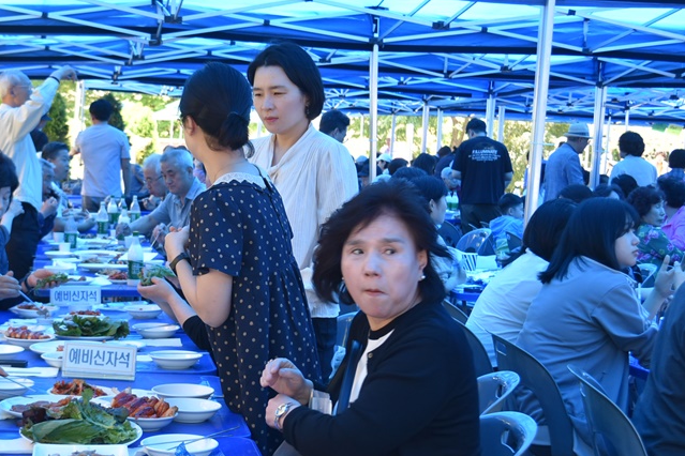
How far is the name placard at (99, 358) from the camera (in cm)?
357.4
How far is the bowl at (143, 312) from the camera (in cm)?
461.7
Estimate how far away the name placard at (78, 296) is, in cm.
492.7
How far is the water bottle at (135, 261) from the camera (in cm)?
570.6
